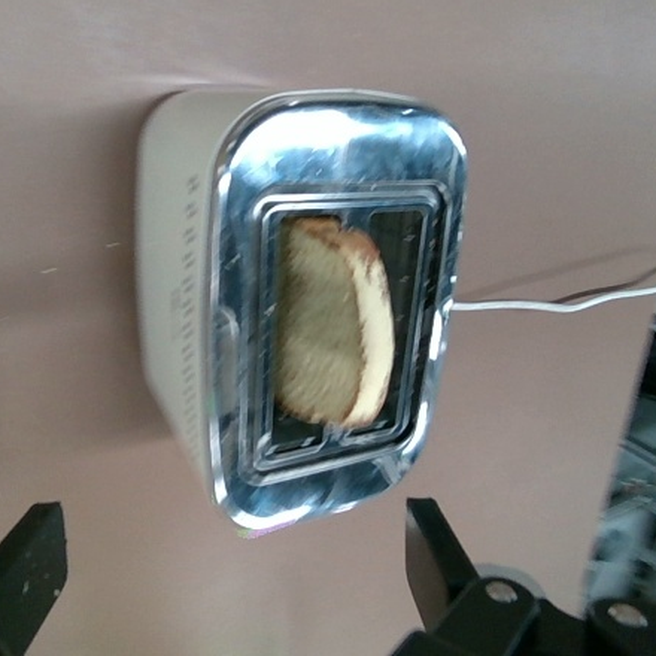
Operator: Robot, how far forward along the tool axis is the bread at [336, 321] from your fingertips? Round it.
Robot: Around 12 cm.
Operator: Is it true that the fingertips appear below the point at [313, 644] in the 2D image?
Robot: No.
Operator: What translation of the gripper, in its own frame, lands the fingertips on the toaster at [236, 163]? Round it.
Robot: 1 cm left; 11 cm up; 11 cm forward.
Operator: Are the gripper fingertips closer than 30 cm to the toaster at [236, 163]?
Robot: Yes.
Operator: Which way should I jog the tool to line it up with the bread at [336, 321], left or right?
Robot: Right.
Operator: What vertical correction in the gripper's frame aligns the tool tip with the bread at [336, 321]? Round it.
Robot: 4 cm up.
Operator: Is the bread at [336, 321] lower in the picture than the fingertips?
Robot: No.
